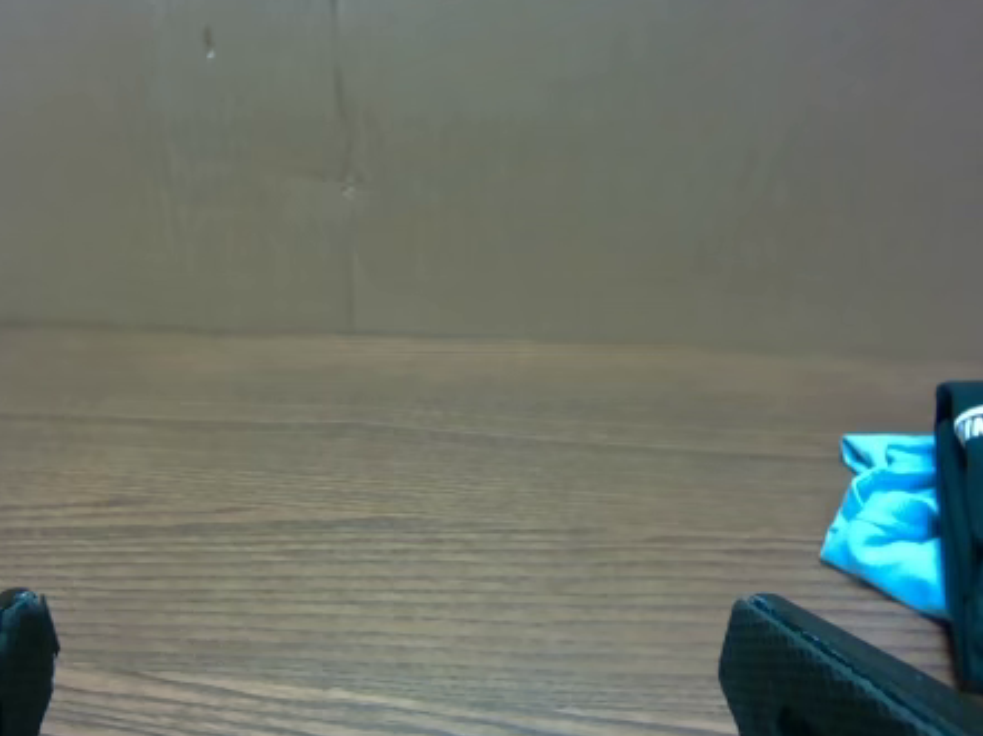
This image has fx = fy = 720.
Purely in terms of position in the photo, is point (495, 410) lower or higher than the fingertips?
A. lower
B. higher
B
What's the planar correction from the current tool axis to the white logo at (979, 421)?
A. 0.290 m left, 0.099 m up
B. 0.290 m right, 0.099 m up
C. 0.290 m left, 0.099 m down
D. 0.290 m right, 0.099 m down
D
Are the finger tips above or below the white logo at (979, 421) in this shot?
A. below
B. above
A
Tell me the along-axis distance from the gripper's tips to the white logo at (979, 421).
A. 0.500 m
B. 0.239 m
B
